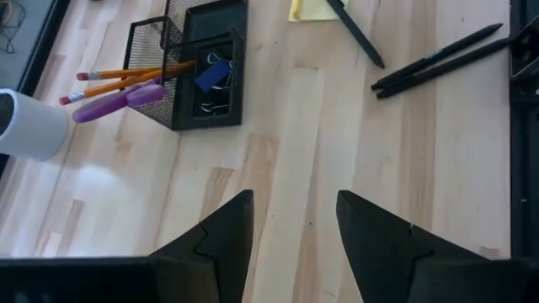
### Tell me the horizontal and vertical moves to align the end effector with the organizer at column 199, row 29.
Left: 12.3 centimetres / up: 9.3 centimetres.

### Side of the black pen at column 483, row 33 with respect to the end effector: left or right?
Right.

### How much reach is still needed along the approach axis to get level with the organizer at column 199, row 29?
35.8 centimetres.

### how much further forward from the gripper tips to the black pen at column 483, row 33
22.3 centimetres.

